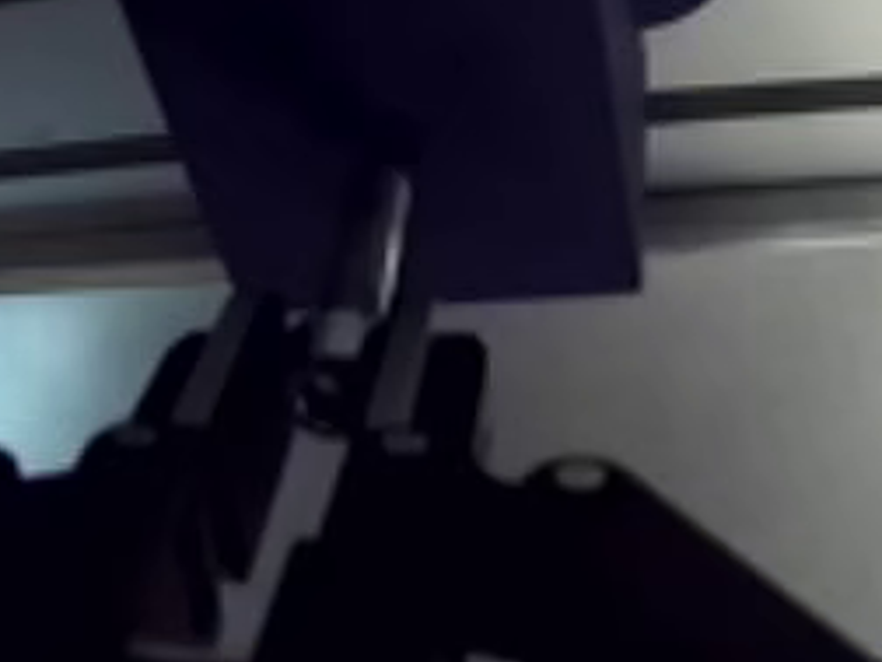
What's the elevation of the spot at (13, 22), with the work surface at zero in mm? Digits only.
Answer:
0
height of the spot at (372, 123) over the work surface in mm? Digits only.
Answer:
68
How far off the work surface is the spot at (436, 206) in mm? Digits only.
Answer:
67
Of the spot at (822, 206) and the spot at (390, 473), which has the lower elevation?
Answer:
spot at (822, 206)
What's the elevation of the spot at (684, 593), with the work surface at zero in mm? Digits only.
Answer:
173
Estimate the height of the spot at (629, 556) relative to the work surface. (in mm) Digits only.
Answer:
169
